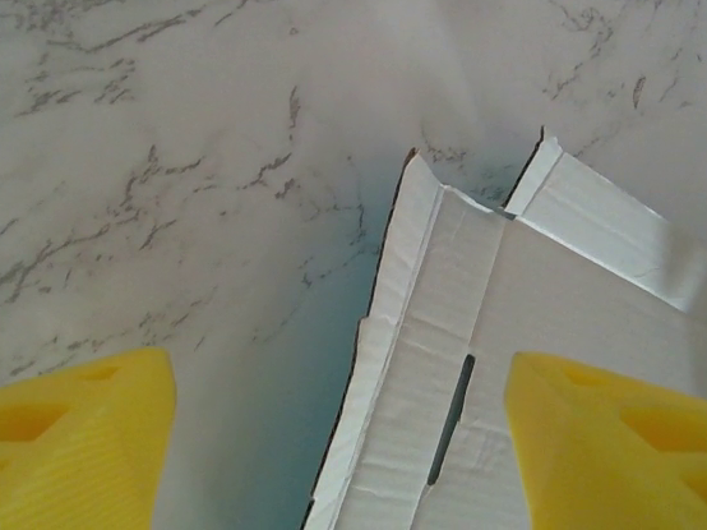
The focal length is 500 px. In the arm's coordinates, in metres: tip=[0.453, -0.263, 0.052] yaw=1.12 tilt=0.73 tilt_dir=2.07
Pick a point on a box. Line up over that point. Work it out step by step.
Box: pixel (574, 273)
Spot straight below the gripper: (275, 343)
Offset right in the picture ≈ 0.112 m
Offset up in the picture ≈ 0.016 m
Picture right, in the arm's axes = (cos(yaw), sin(yaw)) = (cos(1.12), sin(1.12)) = (0.436, 0.900)
Picture up, in the arm's axes = (-sin(yaw), cos(yaw)) = (-0.900, 0.436)
Move = offset right × picture right + offset up × picture up = 0.112 × (0.436, 0.900) + 0.016 × (-0.900, 0.436) = (0.034, 0.108) m
Target = tip + move = (0.453, -0.263) + (0.034, 0.108) = (0.487, -0.155) m
Length of the move = √(0.034² + 0.108²) = 0.113 m
Lined up before the move (within 0.02 m)? 0.113 ≥ 0.02, so no
